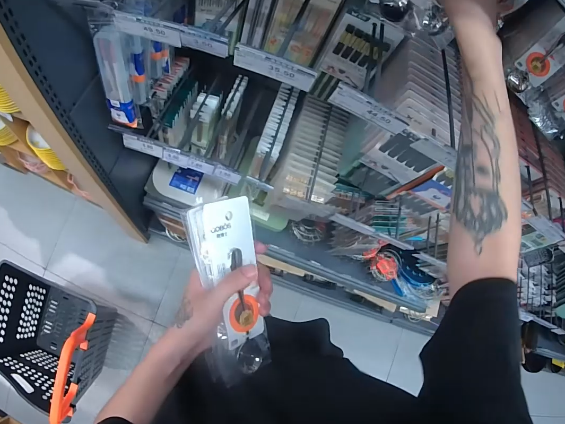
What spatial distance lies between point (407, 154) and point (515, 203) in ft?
0.975

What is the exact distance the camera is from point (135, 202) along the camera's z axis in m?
1.074

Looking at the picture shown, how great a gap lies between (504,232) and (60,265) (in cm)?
169.6

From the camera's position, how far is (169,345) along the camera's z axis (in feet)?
1.058

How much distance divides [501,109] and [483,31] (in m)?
0.081

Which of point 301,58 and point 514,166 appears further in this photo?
point 301,58

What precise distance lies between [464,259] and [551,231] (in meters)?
0.308

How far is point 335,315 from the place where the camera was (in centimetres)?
156.4

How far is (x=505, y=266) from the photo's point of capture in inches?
10.33

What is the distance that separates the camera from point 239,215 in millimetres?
350

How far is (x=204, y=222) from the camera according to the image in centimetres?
32.2

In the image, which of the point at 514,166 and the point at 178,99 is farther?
the point at 178,99

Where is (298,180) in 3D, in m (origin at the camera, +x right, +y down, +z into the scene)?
(0.040, -0.075, 0.794)

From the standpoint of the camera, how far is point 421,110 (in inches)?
18.46

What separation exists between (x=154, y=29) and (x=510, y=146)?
1.391 feet

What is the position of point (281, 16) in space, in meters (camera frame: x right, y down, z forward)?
(0.002, -0.400, 0.585)

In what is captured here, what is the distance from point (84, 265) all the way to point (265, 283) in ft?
4.489

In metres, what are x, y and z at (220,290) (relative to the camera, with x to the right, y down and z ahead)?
(-0.062, 0.078, 0.320)

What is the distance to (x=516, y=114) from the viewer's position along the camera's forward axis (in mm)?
567

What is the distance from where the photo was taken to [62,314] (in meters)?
1.199
